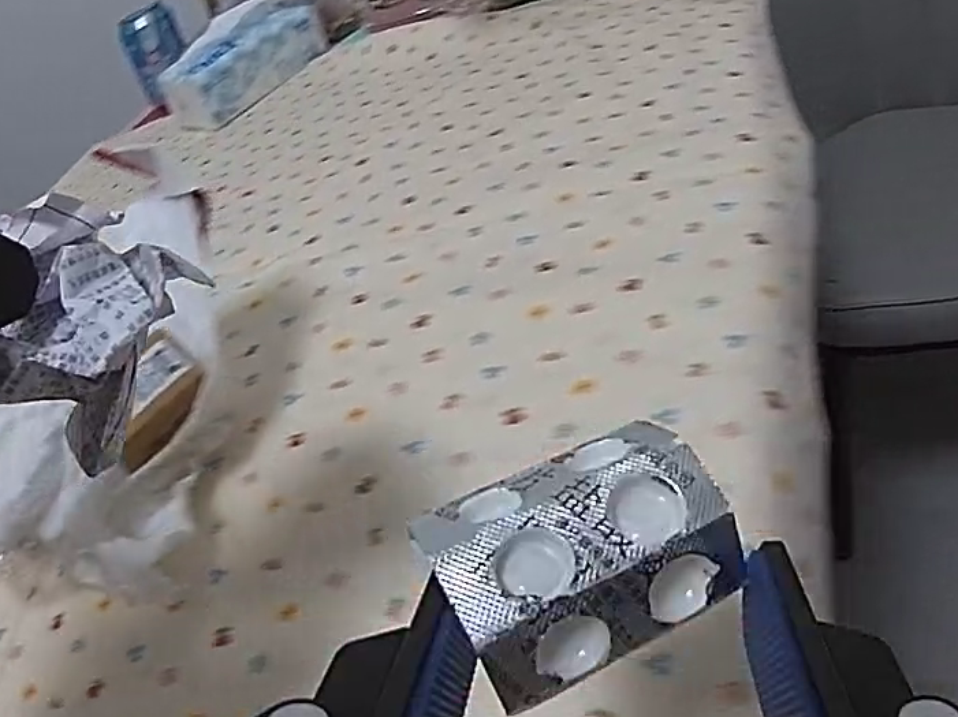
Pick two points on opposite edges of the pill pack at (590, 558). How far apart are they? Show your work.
Real span ≈ 3.1 cm
Opposite edges: (539, 465), (639, 648)
Span in pixels = √((639 − 539)² + (648 − 465)²) = 209 px
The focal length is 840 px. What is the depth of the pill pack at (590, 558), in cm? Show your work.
Distance = focal length × real span ÷ span in pixels = 840 × 3.1 ÷ 209 = 12.5 cm
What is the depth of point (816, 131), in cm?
98.5
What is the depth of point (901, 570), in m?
1.005
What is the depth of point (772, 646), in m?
0.102
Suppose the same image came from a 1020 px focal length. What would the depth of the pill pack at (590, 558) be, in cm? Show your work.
Distance = focal length × real span ÷ span in pixels = 1020 × 3.1 ÷ 209 = 15.1 cm
